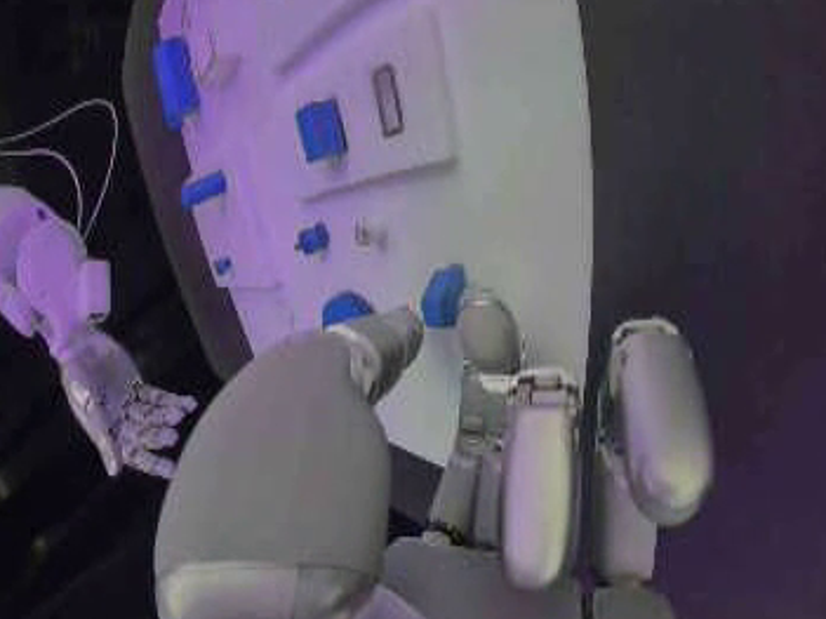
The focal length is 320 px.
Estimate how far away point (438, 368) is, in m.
0.183
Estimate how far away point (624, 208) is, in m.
0.093
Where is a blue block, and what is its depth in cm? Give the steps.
Position in the image: (318, 123)
Edge pixels: (315, 102), (327, 157)
Apparent size = √((327 − 315)² + (157 − 102)²) = 56 px
Real size ≈ 2.3 cm
Depth = focal length × real size ÷ apparent size = 320 × 2.3 ÷ 56 = 13.1 cm
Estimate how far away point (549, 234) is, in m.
0.113
